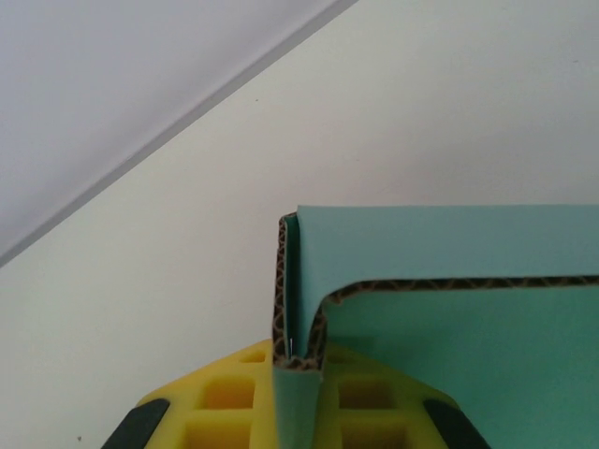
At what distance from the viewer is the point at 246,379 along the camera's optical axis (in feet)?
0.23

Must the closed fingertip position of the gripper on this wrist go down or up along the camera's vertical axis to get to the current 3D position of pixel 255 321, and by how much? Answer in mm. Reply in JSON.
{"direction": "down", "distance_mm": 44}

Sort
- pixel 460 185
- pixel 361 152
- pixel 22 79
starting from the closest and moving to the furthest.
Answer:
pixel 460 185 → pixel 361 152 → pixel 22 79

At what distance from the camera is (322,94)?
35.0 centimetres

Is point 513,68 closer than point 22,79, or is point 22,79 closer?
point 513,68

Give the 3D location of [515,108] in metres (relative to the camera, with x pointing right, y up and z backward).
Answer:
(0.162, 0.086, -0.269)

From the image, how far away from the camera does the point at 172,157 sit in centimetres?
40.9

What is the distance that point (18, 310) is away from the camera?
43.4 centimetres

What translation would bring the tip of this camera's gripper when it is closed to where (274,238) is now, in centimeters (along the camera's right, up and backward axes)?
(-2.1, 2.3, -22.5)

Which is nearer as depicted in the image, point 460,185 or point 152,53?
point 460,185

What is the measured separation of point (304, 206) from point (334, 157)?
0.180ft

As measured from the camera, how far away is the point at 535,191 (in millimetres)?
245

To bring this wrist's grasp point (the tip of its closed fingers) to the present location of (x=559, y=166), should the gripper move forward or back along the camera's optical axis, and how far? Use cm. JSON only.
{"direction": "forward", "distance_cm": 15.1}

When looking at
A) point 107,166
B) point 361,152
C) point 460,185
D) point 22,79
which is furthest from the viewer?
point 107,166

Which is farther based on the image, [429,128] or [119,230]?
[119,230]

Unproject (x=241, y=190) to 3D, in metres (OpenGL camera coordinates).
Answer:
(-0.052, 0.033, -0.351)

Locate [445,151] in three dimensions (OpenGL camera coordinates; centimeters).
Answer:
(11.4, 5.6, -28.1)

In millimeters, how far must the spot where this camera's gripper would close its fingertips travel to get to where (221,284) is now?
242

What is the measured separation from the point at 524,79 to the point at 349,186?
153 millimetres

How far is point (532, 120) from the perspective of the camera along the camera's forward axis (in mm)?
261

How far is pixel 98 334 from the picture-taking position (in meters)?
0.37

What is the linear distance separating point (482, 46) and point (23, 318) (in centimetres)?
55.1

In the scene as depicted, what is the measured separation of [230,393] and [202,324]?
0.26 metres

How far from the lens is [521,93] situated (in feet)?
0.89

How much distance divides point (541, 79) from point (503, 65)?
0.098ft

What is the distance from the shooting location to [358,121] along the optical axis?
0.32 meters
